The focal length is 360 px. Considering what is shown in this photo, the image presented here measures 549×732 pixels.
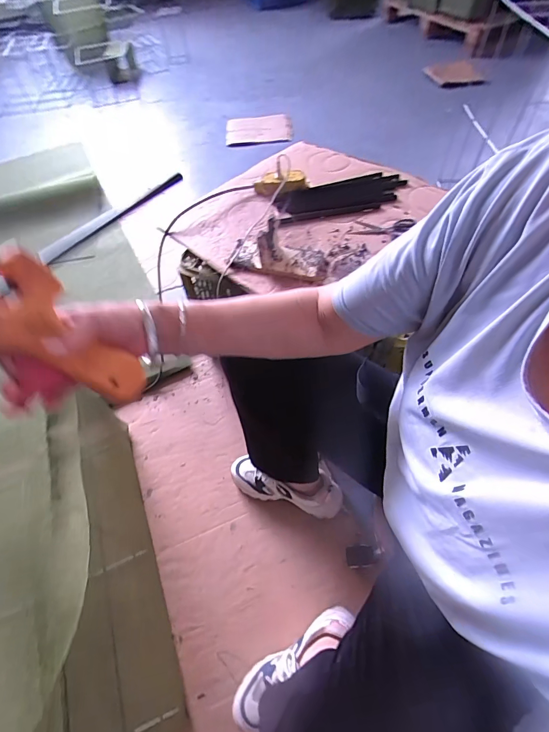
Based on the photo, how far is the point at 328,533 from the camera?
0.79 meters

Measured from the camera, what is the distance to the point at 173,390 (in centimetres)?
100.3

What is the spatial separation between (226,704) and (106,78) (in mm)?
2834

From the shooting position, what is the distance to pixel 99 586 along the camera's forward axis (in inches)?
28.47

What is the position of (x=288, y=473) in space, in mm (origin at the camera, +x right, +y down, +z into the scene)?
(27, 214, 721)

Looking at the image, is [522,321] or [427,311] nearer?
[522,321]

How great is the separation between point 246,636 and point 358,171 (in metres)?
1.10

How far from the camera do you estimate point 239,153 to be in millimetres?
1735

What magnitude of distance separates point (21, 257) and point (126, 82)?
2511mm

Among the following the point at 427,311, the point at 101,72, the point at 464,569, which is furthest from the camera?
the point at 101,72

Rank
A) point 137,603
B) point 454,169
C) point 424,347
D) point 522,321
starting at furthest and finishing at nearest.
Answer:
point 454,169, point 137,603, point 424,347, point 522,321

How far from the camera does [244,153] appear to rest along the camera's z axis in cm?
173.5

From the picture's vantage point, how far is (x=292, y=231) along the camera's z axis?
845mm

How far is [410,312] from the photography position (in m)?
0.36

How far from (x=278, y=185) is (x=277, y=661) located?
1001mm

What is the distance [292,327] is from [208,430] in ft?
1.96

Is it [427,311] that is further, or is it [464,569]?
[427,311]

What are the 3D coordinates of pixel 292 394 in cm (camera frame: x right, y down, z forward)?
(3.4, 5.3, 67.8)

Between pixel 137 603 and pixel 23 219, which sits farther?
pixel 23 219

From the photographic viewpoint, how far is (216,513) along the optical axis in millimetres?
832

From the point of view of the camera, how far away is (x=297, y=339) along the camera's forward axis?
44.0 centimetres

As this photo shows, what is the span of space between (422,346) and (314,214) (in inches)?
23.37

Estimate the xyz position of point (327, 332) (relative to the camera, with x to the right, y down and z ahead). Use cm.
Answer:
(6.4, -4.0, 44.0)
